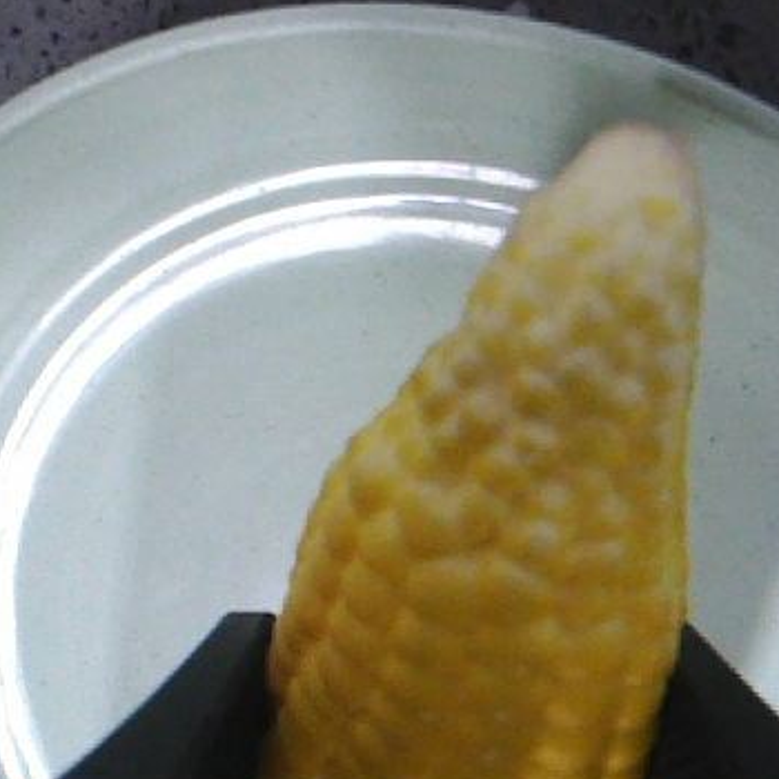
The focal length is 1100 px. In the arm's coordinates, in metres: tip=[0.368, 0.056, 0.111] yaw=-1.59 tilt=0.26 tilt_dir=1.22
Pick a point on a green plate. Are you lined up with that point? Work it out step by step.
Green plate: pixel (56, 432)
Going straight down, the gripper lands at: (458, 695)
Error right in the image ≈ -0.074 m
Error up in the image ≈ 0.012 m
Image right, in the arm's axes = (cos(yaw), sin(yaw)) = (cos(-1.59), sin(-1.59)) = (-0.019, -1.000)
Image up, in the arm's axes = (-sin(yaw), cos(yaw)) = (1.000, -0.019)
Move = error right × image right + error up × image up = -0.074 × (-0.019, -1.000) + 0.012 × (1.000, -0.019) = (0.013, 0.074) m
New position = tip + move = (0.368, 0.056) + (0.013, 0.074) = (0.381, 0.130) m
Length of the move = √(0.013² + 0.074²) = 0.075 m
Lined up (within 0.02 m)? 0.075 ≥ 0.02, so no
